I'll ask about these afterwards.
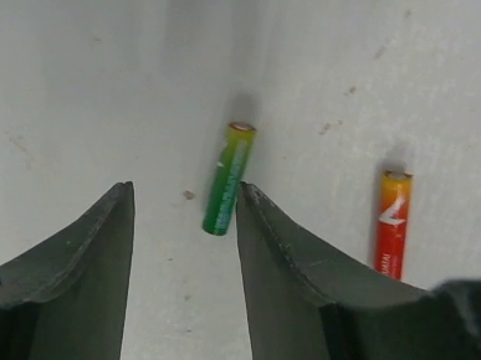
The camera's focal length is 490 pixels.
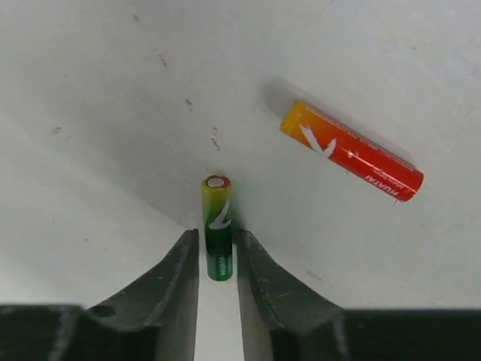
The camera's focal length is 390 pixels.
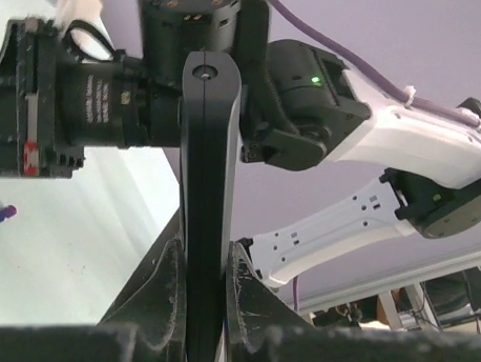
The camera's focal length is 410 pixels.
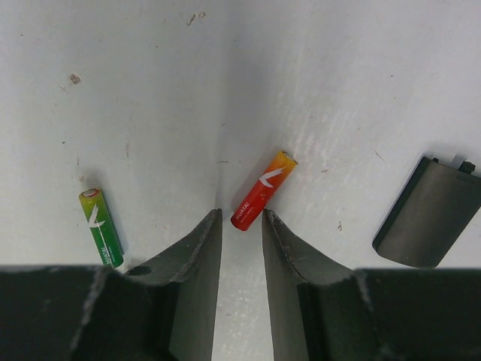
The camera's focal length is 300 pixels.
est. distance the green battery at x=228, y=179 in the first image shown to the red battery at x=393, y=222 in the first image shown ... 5.9cm.
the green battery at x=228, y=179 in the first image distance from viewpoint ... 17.7cm.
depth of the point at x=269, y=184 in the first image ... 18.4cm.
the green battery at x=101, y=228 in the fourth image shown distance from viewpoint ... 14.5cm.
